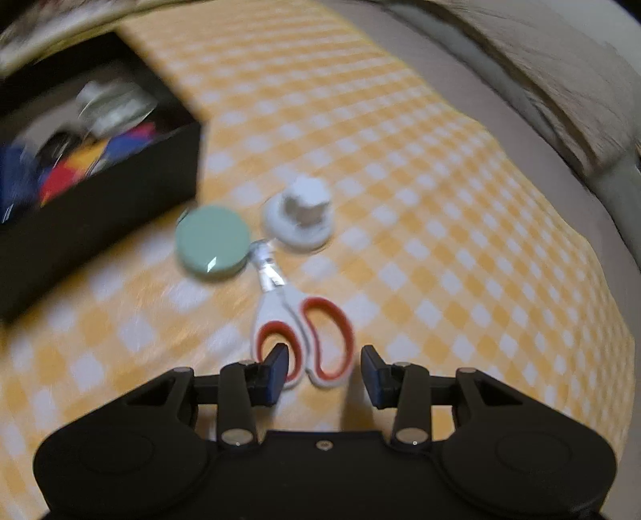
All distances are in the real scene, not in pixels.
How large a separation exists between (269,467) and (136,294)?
0.149 meters

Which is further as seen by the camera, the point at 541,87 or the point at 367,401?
the point at 541,87

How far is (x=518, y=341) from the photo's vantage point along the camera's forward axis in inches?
8.93

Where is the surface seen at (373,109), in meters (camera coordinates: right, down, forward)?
(0.056, -0.199, 0.312)

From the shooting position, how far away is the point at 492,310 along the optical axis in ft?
0.768

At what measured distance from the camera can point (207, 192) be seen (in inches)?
7.82

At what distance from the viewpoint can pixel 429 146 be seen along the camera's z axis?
0.314 m

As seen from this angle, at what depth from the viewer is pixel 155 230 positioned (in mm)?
172

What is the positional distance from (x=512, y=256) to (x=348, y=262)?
0.647ft

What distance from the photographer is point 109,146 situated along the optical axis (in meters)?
0.149

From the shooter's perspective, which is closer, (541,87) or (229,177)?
(229,177)

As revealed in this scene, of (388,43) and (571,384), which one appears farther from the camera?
(388,43)

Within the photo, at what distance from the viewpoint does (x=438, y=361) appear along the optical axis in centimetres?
19.6

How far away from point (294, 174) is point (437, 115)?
0.267 meters

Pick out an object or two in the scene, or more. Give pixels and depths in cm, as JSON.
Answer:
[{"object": "black box", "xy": [80, 168], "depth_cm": 13.5}, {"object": "green round disc", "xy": [212, 247], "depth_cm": 17.0}, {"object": "white knob", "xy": [304, 213], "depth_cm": 18.4}]

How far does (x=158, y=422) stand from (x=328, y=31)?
0.546 m

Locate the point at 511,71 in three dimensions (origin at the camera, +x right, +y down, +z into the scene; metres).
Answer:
(0.448, -0.498, 0.486)

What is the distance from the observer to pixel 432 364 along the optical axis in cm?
19.3
